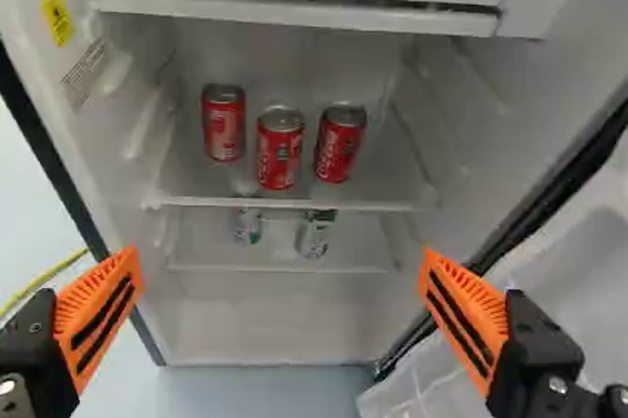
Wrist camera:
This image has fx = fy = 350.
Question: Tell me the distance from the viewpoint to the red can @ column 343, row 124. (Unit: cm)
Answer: The depth is 42.9 cm.

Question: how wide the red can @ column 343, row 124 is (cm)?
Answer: About 5.3 cm.

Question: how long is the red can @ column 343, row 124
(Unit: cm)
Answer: Somewhere around 11.0 cm.

